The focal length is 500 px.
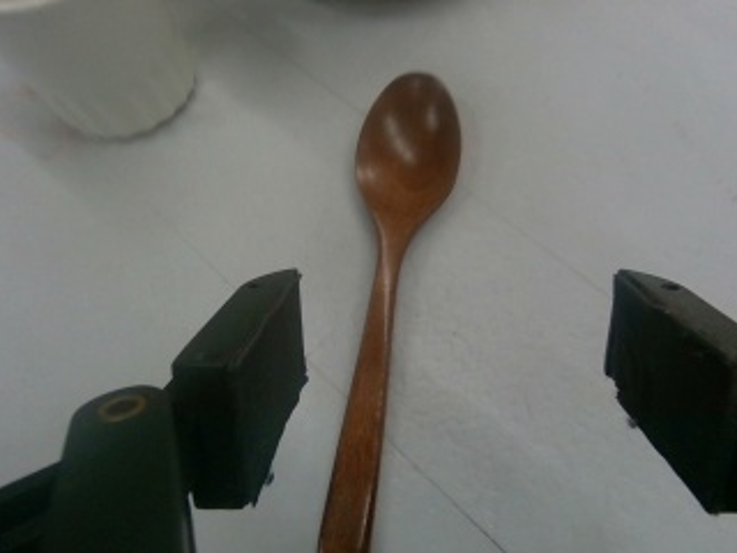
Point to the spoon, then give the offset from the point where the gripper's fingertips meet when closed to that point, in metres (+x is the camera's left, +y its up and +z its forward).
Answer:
(404, 148), offset (0.004, 0.056, 0.082)

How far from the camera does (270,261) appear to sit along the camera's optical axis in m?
0.199

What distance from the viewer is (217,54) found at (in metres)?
0.241

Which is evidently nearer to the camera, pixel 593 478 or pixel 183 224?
pixel 593 478

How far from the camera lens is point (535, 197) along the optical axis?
198mm

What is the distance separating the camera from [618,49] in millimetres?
222

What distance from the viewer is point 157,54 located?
7.99 inches

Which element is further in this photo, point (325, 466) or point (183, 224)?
point (183, 224)

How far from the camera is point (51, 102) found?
208 millimetres

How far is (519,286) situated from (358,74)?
0.122 metres

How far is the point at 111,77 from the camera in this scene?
0.195 metres

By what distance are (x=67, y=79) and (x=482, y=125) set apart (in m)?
0.160

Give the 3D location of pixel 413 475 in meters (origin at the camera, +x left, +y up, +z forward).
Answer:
(-0.015, -0.066, 0.165)

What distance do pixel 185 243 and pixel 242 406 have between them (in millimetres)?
149

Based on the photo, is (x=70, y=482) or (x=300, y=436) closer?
(x=70, y=482)

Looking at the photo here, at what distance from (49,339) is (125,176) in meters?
0.072

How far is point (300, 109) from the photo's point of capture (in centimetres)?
22.5

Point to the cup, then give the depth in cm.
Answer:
[97,58], 18.7 cm

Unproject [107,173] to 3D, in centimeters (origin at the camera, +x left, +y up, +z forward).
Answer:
(11.0, 4.3, 22.1)
